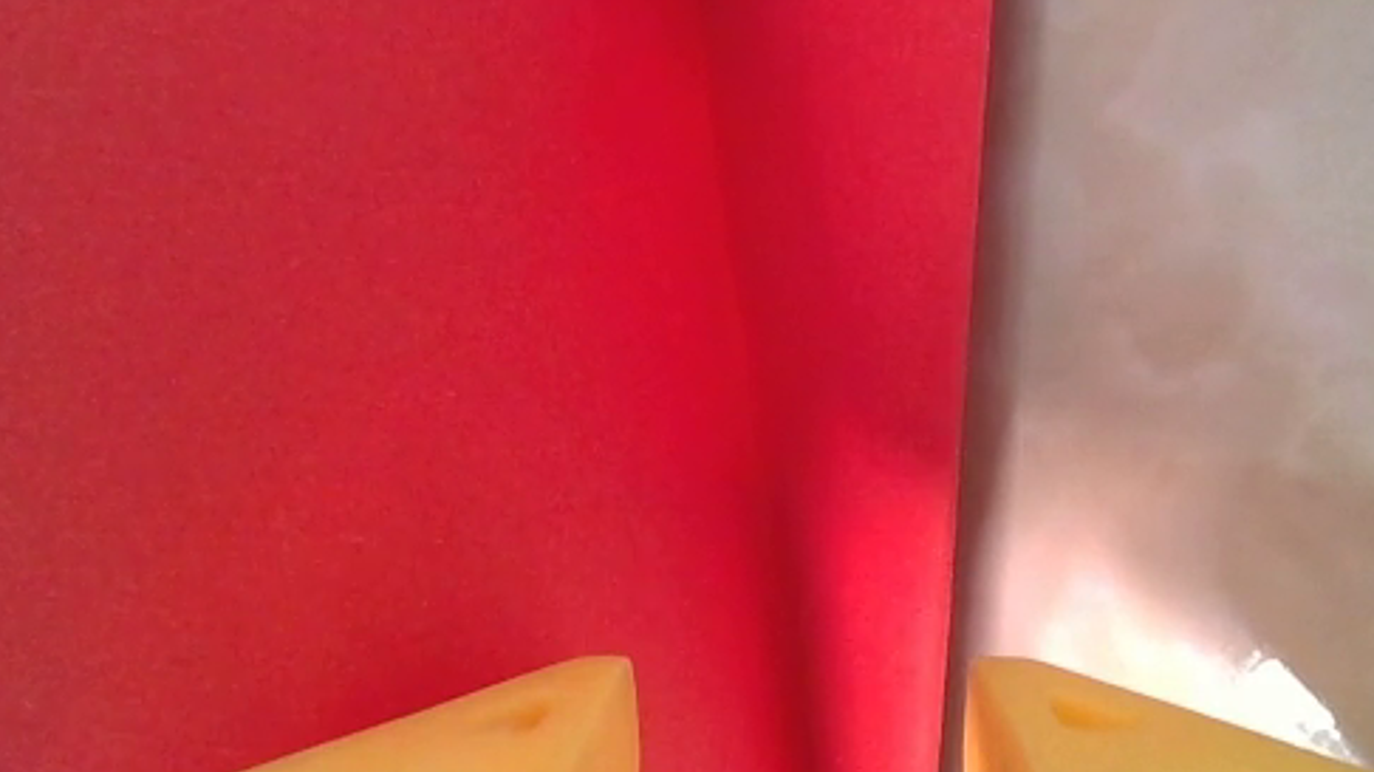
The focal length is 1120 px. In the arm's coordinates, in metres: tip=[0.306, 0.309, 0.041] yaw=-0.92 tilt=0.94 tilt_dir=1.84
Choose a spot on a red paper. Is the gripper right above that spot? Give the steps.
Red paper: pixel (436, 114)
Spot straight below the gripper: (1048, 607)
Offset right in the picture ≈ -0.034 m
Offset up in the picture ≈ 0.050 m
Picture right, in the arm's axes = (cos(yaw), sin(yaw)) = (cos(-0.92), sin(-0.92)) = (0.606, -0.796)
Picture up, in the arm's axes = (-sin(yaw), cos(yaw)) = (0.796, 0.606)
Move = offset right × picture right + offset up × picture up = -0.034 × (0.606, -0.796) + 0.050 × (0.796, 0.606) = (0.019, 0.057) m
Goal = tip + move = (0.306, 0.309) + (0.019, 0.057) = (0.325, 0.366) m
Distance to move = √(0.019² + 0.057²) = 0.060 m
Lined up (within 0.02 m)? 0.060 ≥ 0.02, so no
